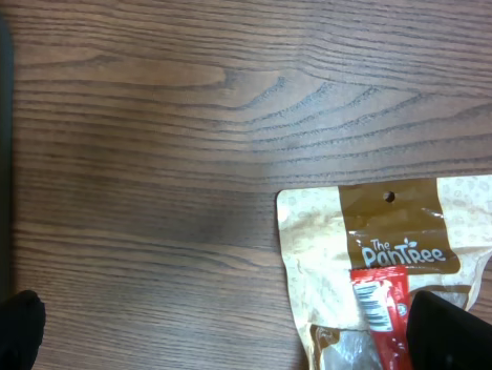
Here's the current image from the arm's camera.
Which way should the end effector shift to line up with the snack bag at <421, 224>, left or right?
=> right
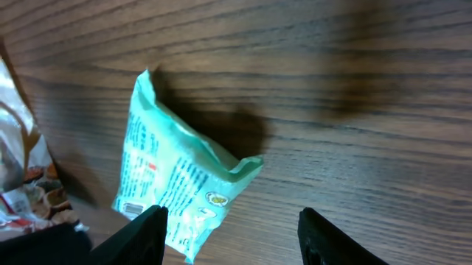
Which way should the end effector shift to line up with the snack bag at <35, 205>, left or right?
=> left
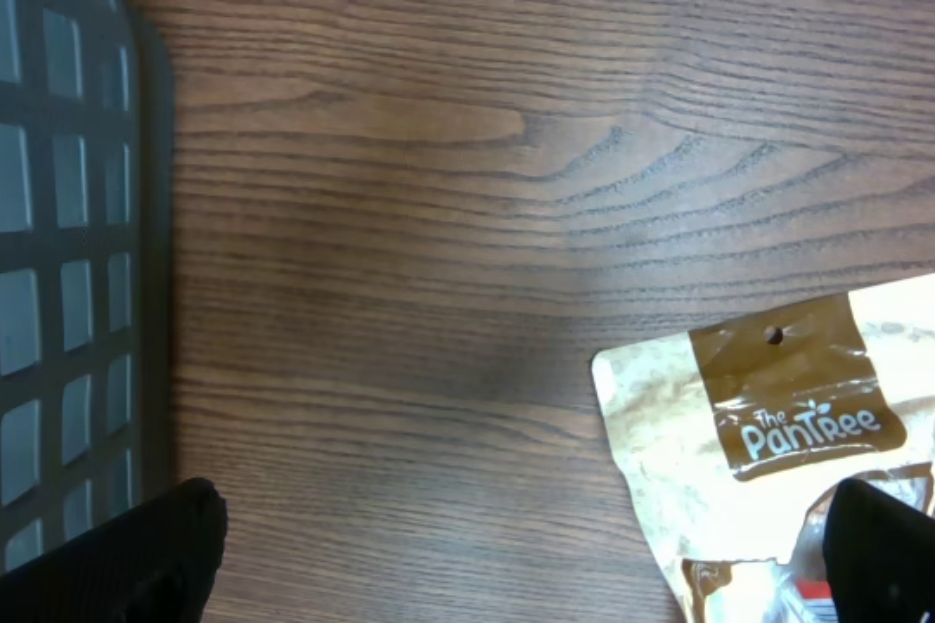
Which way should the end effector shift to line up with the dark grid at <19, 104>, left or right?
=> left
